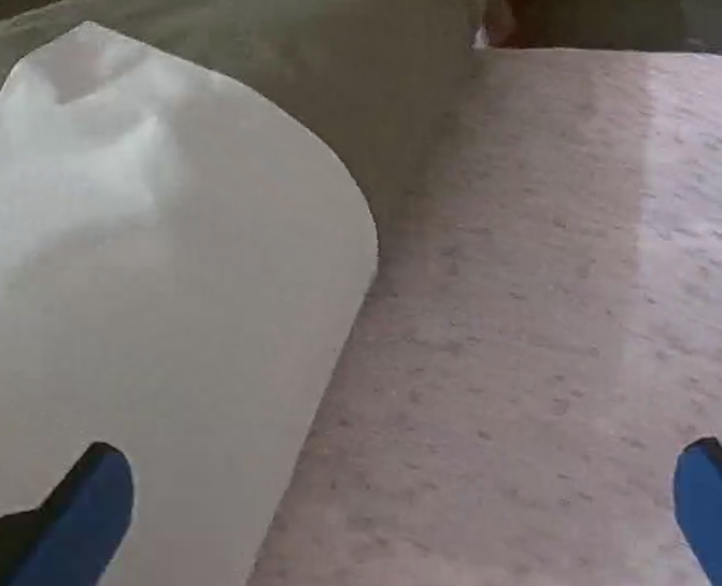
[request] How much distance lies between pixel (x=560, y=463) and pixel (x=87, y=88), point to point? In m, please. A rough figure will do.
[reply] approx. 0.20m
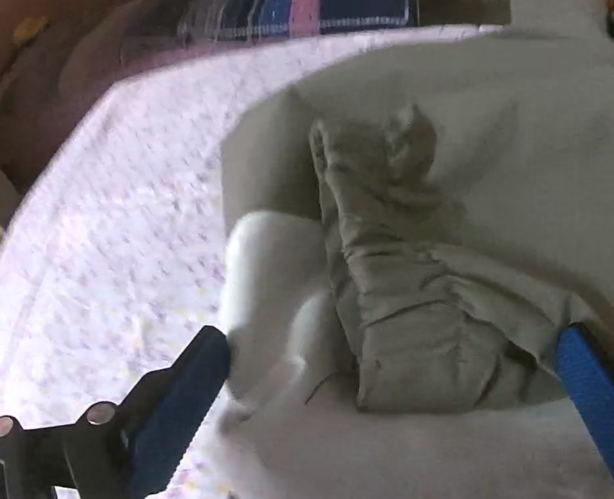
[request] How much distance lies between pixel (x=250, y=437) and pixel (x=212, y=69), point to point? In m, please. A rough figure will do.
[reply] approx. 0.31m
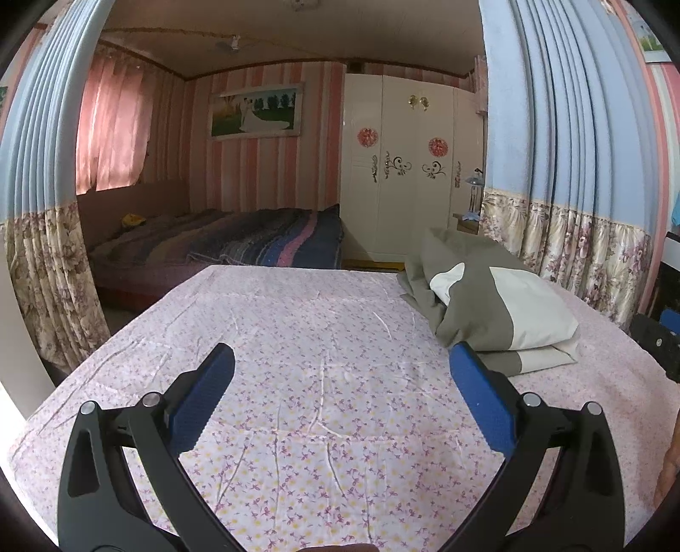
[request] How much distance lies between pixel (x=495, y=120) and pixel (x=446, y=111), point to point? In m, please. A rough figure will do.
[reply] approx. 2.30m
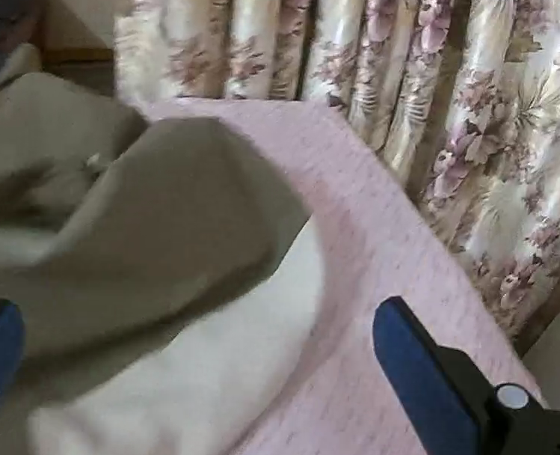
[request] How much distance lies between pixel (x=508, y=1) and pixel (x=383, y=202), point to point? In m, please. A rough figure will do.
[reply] approx. 0.32m
